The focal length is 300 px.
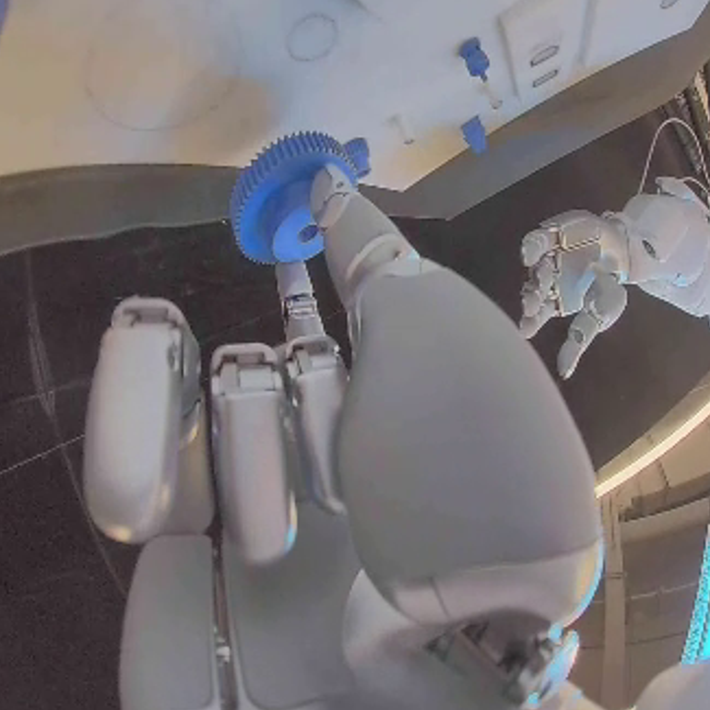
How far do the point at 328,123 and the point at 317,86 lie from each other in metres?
0.037

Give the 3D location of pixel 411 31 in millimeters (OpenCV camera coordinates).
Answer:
(27, -131, 111)

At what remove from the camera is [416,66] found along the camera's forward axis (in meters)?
0.140

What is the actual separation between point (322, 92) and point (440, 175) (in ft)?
0.910

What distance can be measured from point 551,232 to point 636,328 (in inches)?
43.05

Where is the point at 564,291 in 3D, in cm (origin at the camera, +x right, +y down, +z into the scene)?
(21.1, -4.7, 24.9)

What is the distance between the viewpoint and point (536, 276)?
254 millimetres

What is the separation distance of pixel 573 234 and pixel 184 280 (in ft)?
2.641

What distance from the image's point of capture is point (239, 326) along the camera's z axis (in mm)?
781

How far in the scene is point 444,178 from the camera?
0.385 metres

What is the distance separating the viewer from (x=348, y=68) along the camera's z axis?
12.5 centimetres

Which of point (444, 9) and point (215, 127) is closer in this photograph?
point (444, 9)

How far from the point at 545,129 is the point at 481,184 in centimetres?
19.9

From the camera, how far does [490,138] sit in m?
0.288

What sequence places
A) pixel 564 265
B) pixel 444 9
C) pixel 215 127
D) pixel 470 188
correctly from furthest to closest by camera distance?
pixel 470 188, pixel 564 265, pixel 215 127, pixel 444 9

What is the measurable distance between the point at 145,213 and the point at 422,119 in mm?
218

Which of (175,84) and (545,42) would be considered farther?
(545,42)

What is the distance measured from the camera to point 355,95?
149mm

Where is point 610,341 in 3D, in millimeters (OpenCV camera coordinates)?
(989, -14, 883)

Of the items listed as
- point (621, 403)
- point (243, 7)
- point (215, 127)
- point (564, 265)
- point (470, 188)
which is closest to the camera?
point (243, 7)

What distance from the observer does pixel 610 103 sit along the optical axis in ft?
0.852

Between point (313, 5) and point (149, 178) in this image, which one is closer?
point (313, 5)

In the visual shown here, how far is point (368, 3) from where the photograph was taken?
79 millimetres
